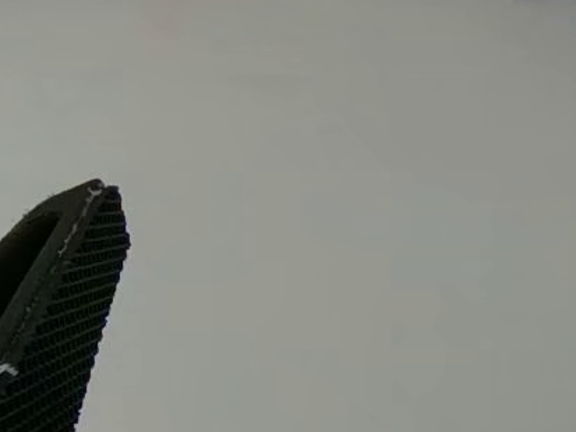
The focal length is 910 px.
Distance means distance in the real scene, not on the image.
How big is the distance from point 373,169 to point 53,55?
18.9 cm

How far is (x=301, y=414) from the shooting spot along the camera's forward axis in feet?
0.908

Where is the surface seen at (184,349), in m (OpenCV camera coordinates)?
(-0.033, 0.044, 0.302)

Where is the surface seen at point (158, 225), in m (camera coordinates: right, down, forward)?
(-0.048, 0.004, 0.357)

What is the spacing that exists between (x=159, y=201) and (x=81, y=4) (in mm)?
198

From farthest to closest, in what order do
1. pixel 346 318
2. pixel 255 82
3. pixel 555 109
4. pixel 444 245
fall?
1. pixel 255 82
2. pixel 555 109
3. pixel 444 245
4. pixel 346 318

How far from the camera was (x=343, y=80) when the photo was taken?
0.443 metres

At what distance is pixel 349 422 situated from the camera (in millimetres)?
273

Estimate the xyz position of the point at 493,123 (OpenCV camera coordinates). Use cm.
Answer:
(9.3, -4.2, 40.4)

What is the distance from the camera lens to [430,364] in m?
0.290

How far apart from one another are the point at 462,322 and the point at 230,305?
8.0cm

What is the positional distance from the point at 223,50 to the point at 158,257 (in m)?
0.164

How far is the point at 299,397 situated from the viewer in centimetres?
28.2

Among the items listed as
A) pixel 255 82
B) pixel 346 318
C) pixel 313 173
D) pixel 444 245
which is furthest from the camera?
pixel 255 82

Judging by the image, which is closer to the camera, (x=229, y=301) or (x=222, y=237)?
(x=229, y=301)

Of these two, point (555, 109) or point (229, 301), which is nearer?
point (229, 301)

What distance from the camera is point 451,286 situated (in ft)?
1.048

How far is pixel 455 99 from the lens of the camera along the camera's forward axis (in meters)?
0.424

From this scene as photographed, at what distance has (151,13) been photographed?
1.676 ft

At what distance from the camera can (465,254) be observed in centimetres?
33.3

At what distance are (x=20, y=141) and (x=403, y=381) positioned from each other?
0.701 feet

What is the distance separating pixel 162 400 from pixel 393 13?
0.288 m

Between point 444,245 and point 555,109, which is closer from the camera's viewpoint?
point 444,245
